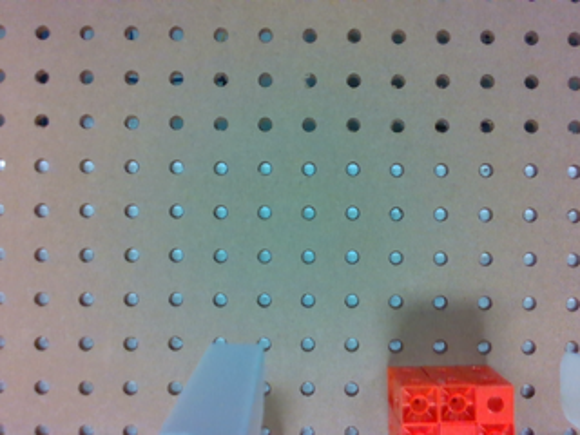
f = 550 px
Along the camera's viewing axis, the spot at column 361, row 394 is 13 in out.
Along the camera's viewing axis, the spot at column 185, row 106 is 13 in out.
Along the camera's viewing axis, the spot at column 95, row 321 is 13 in out.
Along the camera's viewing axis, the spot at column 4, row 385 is 13 in out.
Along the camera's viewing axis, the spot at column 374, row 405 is 13 in out.
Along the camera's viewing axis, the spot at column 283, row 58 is 13 in out.
